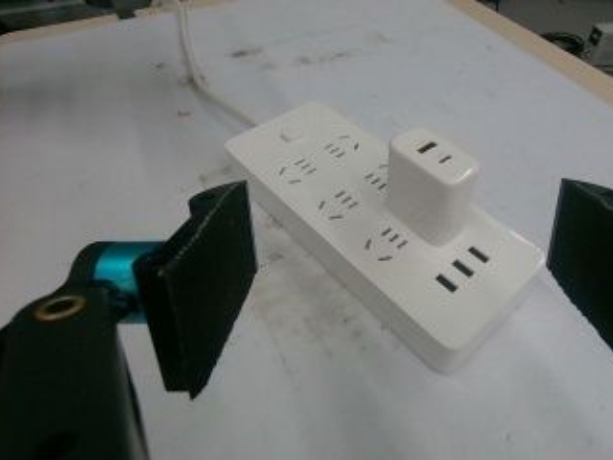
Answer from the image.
**How wide does the hand have to open to take the power strip at (435, 265)? Answer in a sentence.**
In reality, the power strip at (435, 265) is 9.9 centimetres wide.

**Planning a pinch grasp on the small white plug adapter at (433, 169): how wide is it? Answer in a sentence.**
A gripper closing on the small white plug adapter at (433, 169) needs an opening of about 4.5 centimetres.

**Could you estimate how far the small white plug adapter at (433, 169) is from the camera? Answer in a sentence.**
The small white plug adapter at (433, 169) appears at a camera distance of 20.6 centimetres.

